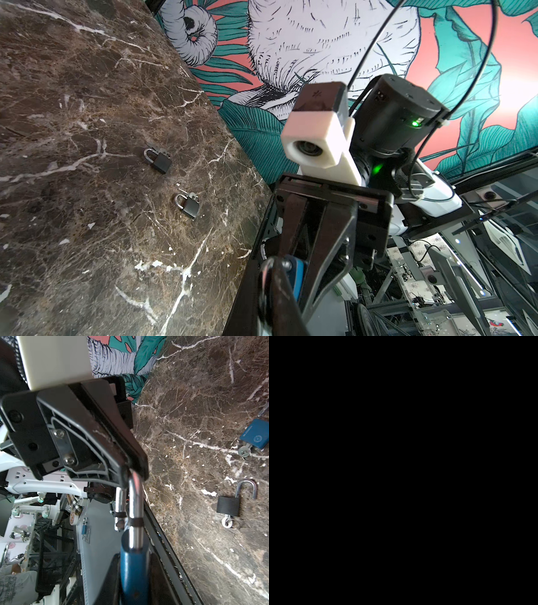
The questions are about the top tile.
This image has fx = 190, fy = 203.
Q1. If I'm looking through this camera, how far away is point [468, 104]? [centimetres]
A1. Looks like 53.9 centimetres.

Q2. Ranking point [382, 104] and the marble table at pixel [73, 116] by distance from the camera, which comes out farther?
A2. It's the marble table at pixel [73, 116].

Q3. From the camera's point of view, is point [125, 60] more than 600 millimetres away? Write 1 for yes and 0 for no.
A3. 0

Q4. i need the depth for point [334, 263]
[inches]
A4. 6.3 inches from the camera.

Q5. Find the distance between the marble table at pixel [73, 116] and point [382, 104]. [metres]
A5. Estimated: 0.410 metres.

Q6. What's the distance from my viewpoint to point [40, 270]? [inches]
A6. I'd estimate 7.6 inches.

